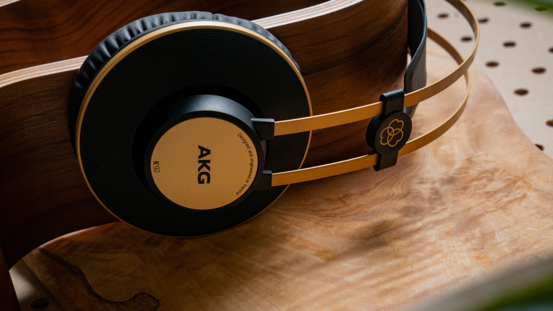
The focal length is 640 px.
Teleop here, how wide is the headband slider near (x=389, y=129) so I can set the jaws? Roughly 0.7 in
How long is the headband slider near (x=389, y=129) at its longest point? Roughly 1.4 in
How far should the jaws open to grab the gold circular faceplate? Roughly 1.7 in
Compute the depth of the gold circular faceplate in camera coordinates. Roughly 10.3 in
how wide the black ear cup near (x=172, y=78) is? Roughly 3.7 in
